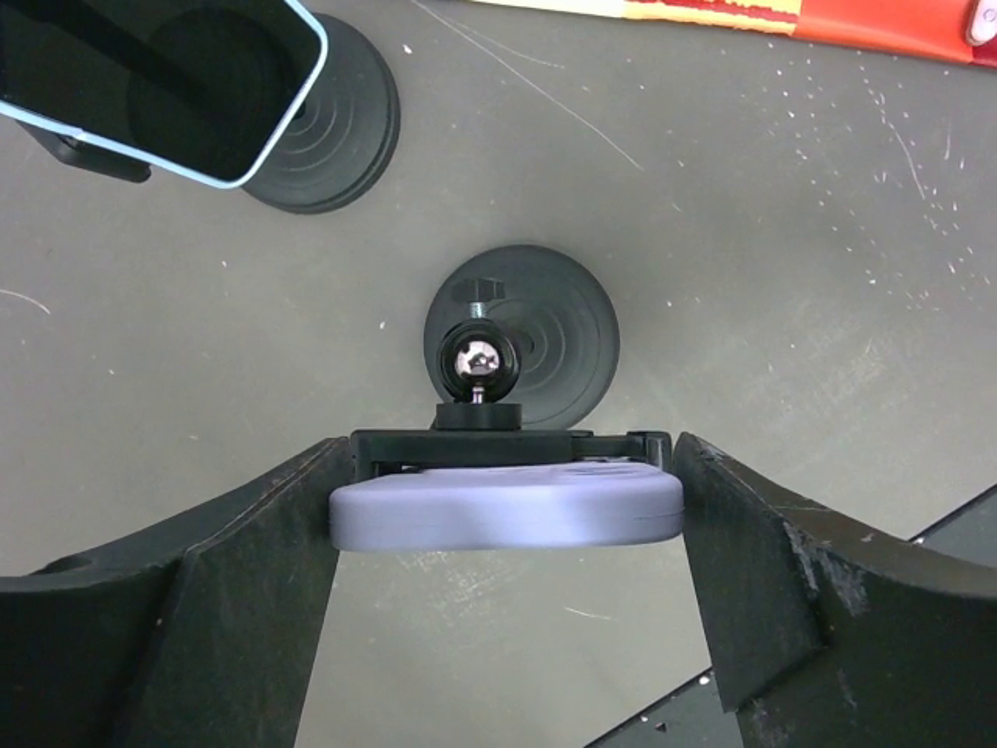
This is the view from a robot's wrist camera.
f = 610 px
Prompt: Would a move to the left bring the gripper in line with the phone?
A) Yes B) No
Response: A

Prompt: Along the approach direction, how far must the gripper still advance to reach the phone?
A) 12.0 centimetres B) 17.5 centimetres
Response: A

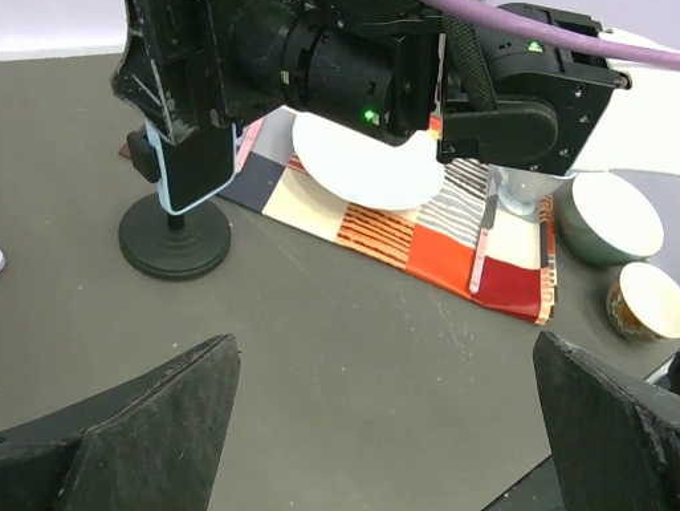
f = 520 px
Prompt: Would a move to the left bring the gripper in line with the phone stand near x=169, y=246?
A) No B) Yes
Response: B

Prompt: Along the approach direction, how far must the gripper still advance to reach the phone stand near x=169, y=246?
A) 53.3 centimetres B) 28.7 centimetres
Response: B

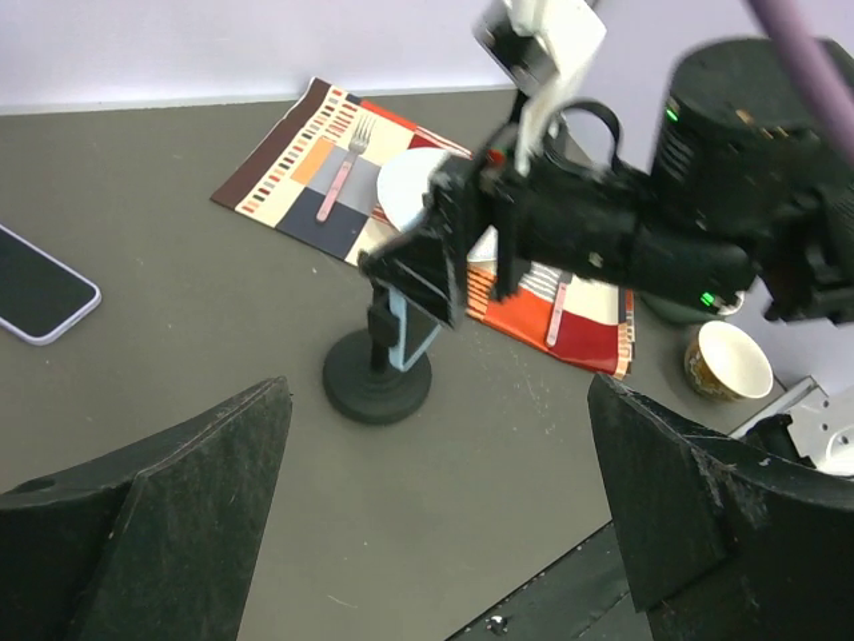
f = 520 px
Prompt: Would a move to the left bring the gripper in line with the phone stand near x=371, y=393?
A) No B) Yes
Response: B

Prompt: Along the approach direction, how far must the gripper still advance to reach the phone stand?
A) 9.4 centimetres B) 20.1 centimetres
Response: B

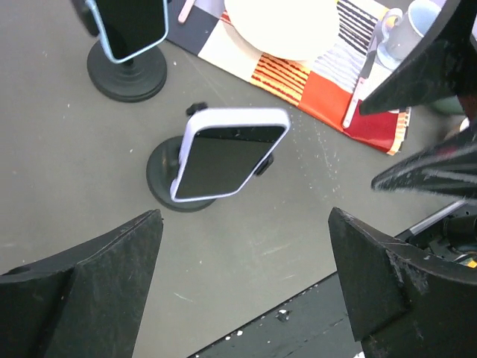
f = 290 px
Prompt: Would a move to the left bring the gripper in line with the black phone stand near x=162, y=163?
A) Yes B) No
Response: A

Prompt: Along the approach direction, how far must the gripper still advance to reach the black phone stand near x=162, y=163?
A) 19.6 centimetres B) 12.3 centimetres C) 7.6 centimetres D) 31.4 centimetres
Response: A

